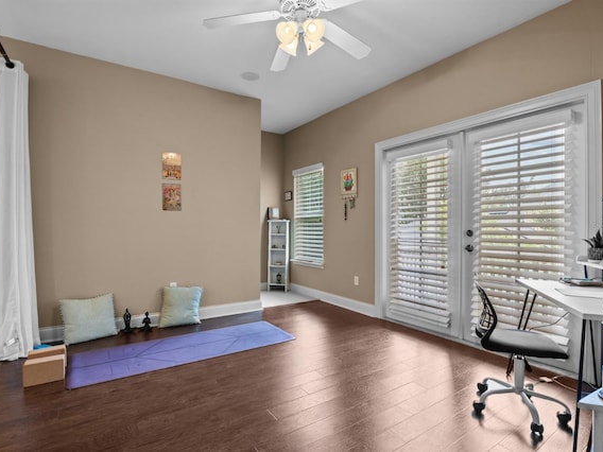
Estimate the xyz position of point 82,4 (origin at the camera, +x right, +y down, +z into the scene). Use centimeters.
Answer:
(-175, -176, 253)

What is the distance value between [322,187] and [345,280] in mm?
1541

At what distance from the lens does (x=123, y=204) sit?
11.7ft

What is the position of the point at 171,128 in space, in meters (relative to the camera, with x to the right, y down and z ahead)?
(-1.57, -1.17, 3.87)

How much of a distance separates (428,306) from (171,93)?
388cm

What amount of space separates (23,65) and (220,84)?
194 cm

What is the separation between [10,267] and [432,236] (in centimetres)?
407

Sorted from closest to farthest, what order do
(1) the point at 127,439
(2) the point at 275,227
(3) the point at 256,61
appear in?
1. (1) the point at 127,439
2. (3) the point at 256,61
3. (2) the point at 275,227

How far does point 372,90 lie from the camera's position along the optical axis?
420 cm

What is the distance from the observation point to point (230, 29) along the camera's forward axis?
289 cm

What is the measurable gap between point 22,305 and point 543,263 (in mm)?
4469

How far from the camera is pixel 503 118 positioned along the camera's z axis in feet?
9.73

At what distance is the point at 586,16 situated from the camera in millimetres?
2507

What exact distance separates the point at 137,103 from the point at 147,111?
0.13 m

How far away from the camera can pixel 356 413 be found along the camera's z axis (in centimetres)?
204

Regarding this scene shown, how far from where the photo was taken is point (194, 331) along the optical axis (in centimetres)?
355

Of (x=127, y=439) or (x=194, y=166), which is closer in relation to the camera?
(x=127, y=439)

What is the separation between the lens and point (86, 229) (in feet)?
11.0

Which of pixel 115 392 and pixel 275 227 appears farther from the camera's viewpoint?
pixel 275 227

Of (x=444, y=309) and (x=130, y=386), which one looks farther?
(x=444, y=309)

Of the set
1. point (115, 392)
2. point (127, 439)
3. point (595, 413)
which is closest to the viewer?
point (595, 413)

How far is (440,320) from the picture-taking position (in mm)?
3504

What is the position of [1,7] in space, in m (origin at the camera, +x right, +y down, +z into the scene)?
(-2.42, -1.76, 2.54)
